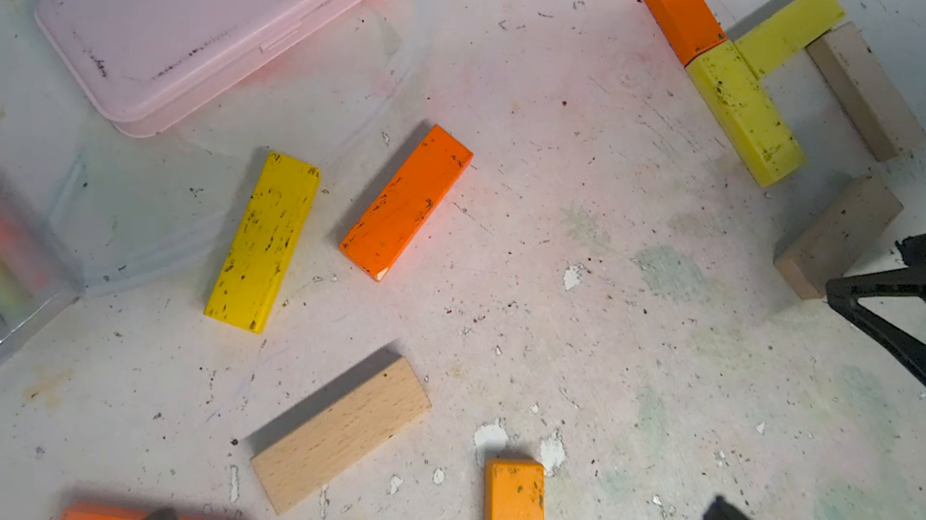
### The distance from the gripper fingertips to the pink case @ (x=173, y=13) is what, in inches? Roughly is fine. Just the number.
11

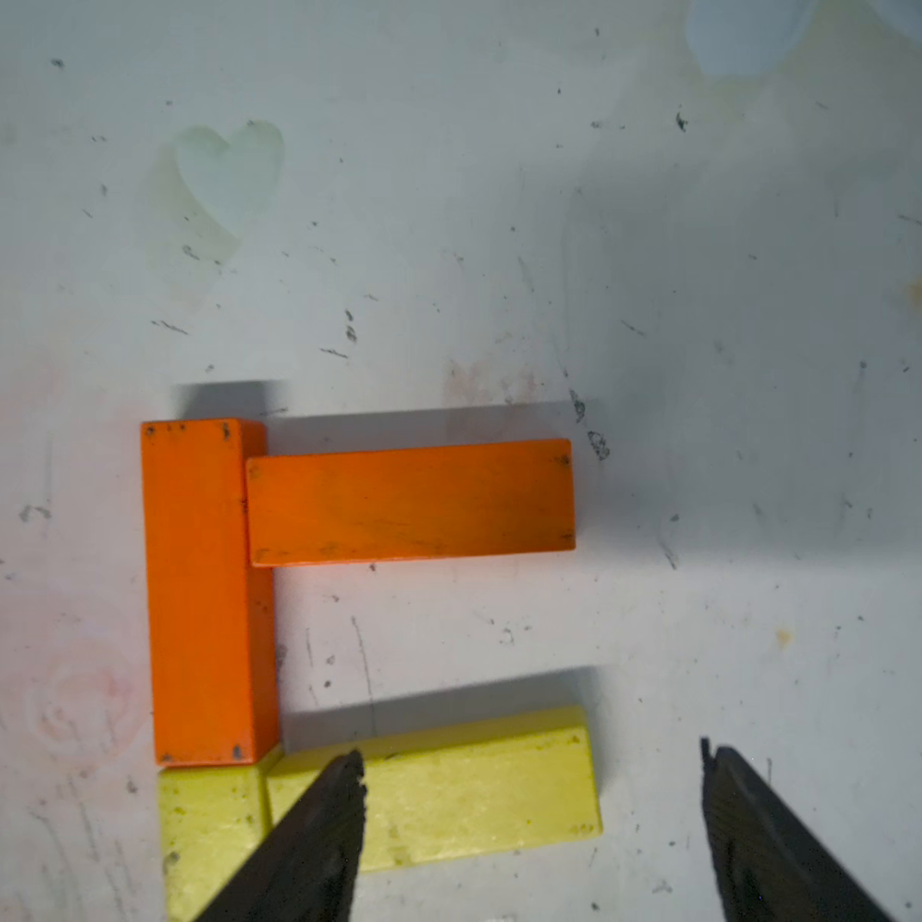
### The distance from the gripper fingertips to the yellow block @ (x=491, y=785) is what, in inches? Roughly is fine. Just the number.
2

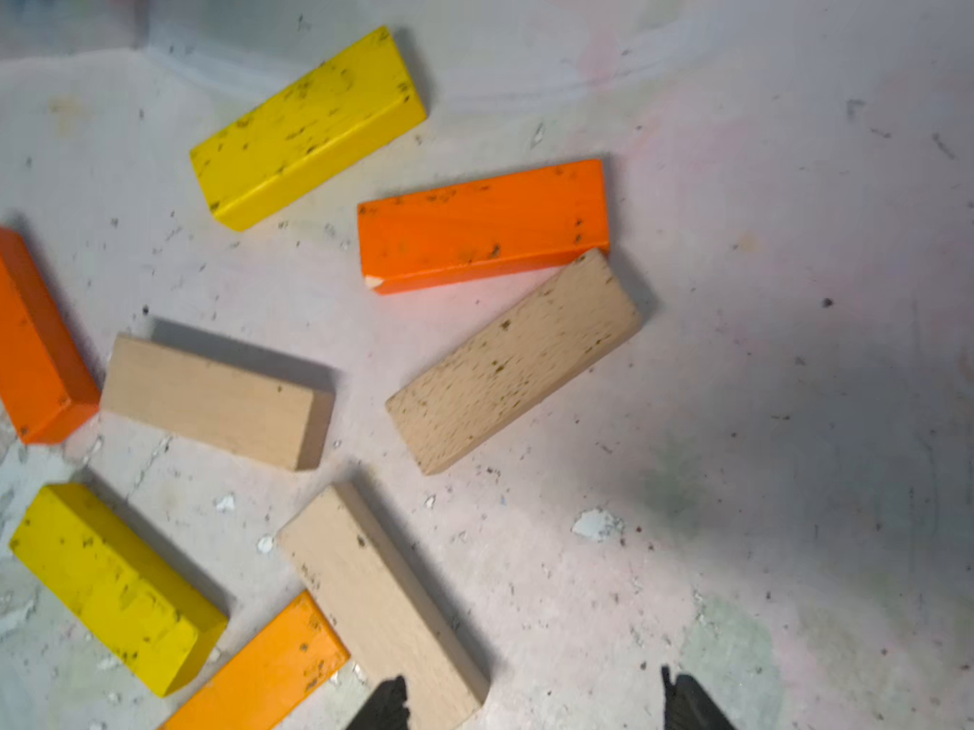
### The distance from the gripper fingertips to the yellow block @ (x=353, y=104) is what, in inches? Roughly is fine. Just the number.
8

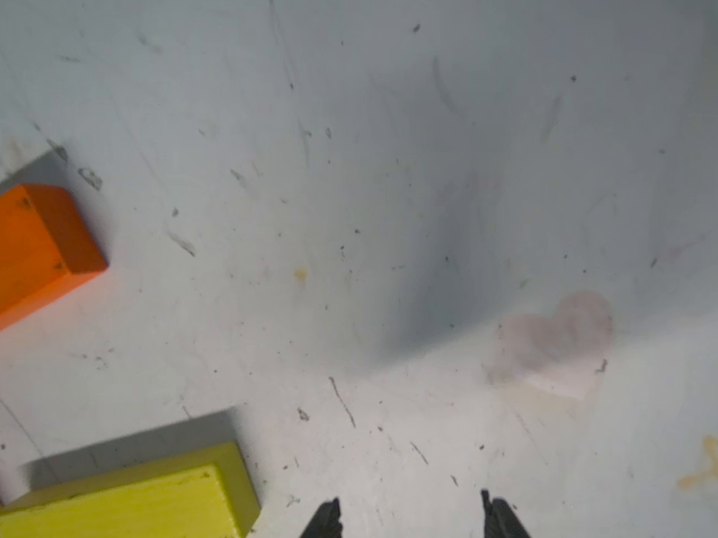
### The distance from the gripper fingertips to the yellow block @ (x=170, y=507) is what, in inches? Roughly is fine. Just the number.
3

